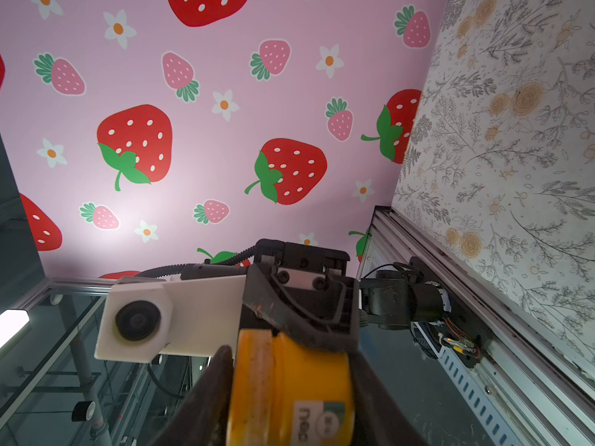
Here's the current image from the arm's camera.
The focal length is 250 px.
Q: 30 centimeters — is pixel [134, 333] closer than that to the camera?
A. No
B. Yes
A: B
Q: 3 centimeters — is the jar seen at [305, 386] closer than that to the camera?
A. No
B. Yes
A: A
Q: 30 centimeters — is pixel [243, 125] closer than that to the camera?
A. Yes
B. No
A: B
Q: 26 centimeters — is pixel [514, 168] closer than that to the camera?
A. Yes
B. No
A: B
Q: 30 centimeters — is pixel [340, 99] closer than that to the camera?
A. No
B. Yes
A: A
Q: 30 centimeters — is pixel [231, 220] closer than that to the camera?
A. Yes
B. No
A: B
